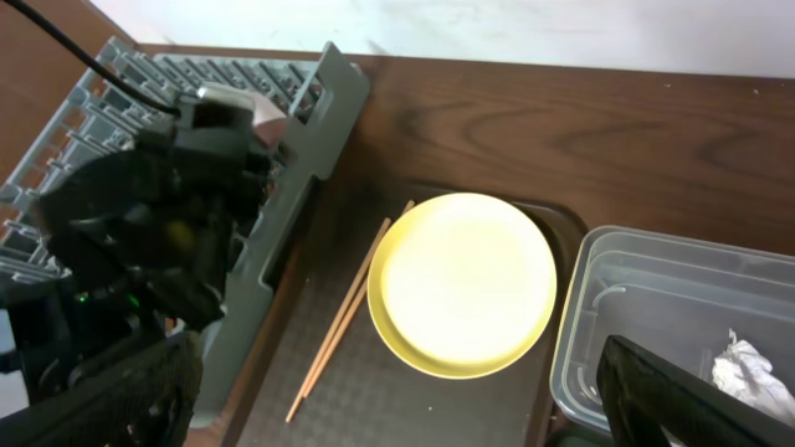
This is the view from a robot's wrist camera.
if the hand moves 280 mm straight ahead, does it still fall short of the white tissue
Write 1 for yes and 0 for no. 0
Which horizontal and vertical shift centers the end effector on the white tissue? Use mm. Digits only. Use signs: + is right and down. (+254, +154)
